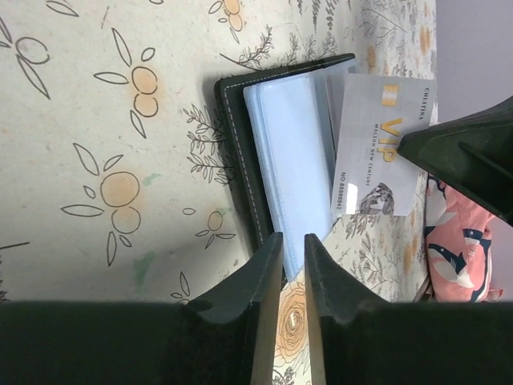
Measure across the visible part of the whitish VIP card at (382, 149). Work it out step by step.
Real size ≈ 8.4 cm
Endpoints: (374, 214), (392, 77)
Apparent size = sqrt((392 - 374)^2 + (214 - 77)^2) = 138 px
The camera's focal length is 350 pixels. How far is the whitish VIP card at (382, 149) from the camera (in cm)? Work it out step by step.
Depth = focal length * real size / apparent size = 350 * 8.4 / 138 = 21.3 cm
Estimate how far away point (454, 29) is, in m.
0.597
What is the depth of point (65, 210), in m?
0.093
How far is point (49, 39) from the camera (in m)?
0.089
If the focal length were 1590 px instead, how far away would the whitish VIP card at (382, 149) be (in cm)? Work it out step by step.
Depth = focal length * real size / apparent size = 1590 * 8.4 / 138 = 96.8 cm
